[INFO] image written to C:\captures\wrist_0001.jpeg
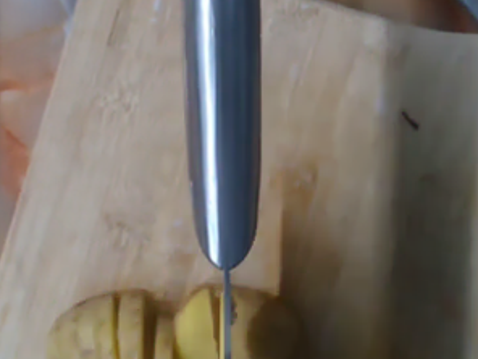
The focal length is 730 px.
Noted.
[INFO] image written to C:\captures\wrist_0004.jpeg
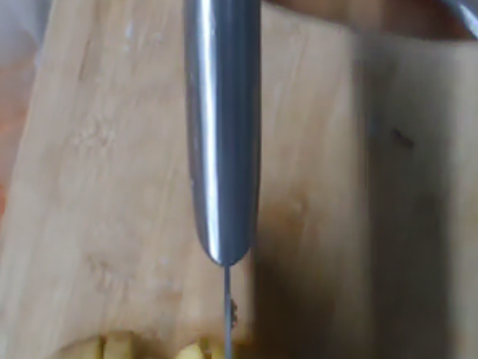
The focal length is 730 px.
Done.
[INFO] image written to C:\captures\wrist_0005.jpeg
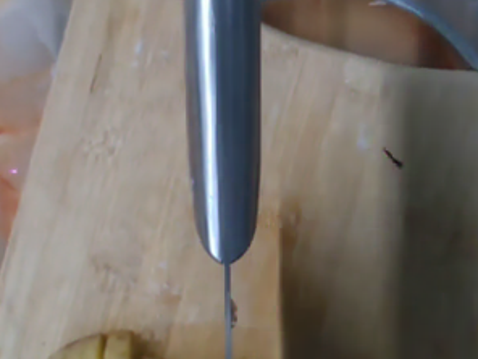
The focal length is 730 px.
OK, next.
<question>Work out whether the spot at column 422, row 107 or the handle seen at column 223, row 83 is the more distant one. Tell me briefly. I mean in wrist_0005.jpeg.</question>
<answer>The spot at column 422, row 107 is further.</answer>
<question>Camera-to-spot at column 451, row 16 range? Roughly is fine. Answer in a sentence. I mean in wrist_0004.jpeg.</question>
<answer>The camera is 292 mm from the spot at column 451, row 16.</answer>
